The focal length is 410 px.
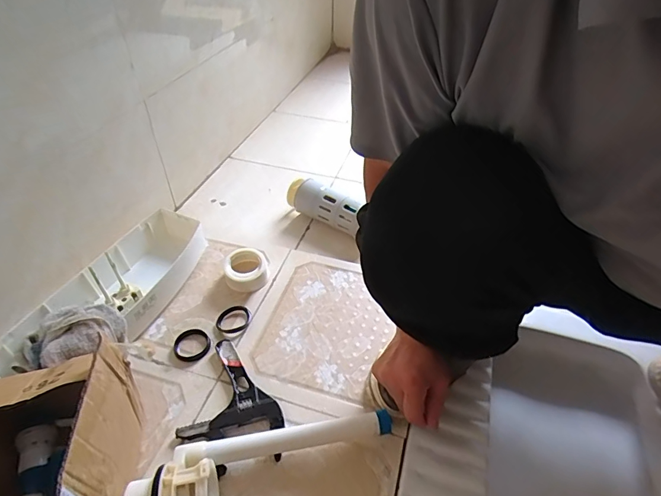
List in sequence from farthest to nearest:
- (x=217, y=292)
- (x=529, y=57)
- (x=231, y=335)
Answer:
1. (x=217, y=292)
2. (x=231, y=335)
3. (x=529, y=57)

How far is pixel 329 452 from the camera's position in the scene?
1.741 feet

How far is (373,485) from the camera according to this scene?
50.8cm

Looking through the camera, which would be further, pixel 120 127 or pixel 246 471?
pixel 120 127

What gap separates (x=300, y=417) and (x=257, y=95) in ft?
3.14

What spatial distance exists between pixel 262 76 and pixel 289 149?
244mm

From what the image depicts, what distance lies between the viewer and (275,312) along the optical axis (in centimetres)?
70.3

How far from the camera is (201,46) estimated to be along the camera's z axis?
935 mm

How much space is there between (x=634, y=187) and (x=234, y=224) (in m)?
0.78

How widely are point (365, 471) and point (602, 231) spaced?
0.41m

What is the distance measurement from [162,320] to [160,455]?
22.5 cm

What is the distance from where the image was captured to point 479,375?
0.63m

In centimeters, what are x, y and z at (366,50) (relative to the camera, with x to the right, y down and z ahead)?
(2.6, -14.8, 30.9)

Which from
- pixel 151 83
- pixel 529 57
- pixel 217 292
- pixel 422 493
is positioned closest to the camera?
pixel 529 57

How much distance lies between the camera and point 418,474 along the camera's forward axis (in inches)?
20.42

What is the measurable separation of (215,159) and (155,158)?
0.730 feet

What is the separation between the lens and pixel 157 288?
65.9 cm

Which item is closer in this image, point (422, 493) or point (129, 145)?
point (422, 493)

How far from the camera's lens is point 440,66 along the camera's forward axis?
25.6 centimetres

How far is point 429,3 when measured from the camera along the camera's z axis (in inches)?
8.79

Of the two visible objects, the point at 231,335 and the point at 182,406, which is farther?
the point at 231,335

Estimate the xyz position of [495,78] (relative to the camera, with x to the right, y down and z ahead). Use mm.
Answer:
(95, -98, 239)

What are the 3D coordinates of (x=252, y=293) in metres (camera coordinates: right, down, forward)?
(-0.138, 0.082, 0.736)
